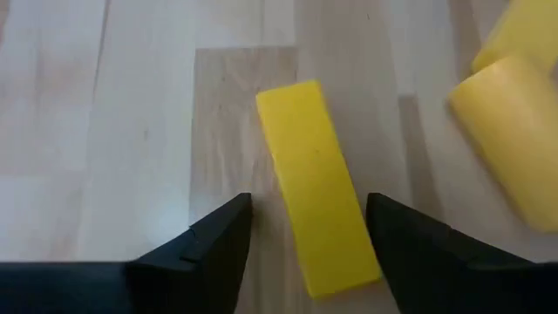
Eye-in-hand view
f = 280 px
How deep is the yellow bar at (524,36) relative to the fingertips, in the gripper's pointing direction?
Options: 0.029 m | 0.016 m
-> 0.029 m
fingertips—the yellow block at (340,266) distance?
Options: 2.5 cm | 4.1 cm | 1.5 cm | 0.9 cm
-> 2.5 cm
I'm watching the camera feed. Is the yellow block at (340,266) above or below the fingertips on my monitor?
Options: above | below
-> below
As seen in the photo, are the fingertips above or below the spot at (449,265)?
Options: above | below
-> above
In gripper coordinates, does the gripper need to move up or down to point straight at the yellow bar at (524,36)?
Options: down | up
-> up
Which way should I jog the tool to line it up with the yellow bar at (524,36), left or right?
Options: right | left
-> right
